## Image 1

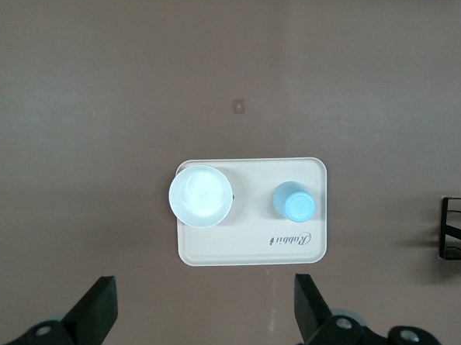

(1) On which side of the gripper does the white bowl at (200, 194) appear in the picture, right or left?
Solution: left
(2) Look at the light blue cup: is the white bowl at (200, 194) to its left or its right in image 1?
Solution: left
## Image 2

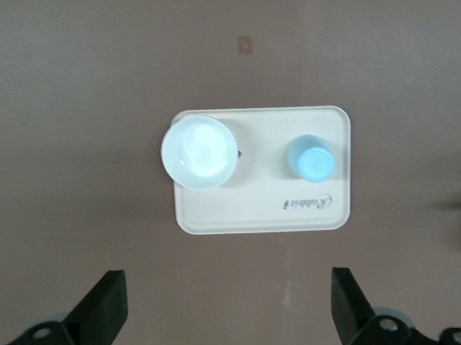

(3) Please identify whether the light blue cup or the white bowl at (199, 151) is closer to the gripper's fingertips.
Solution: the light blue cup
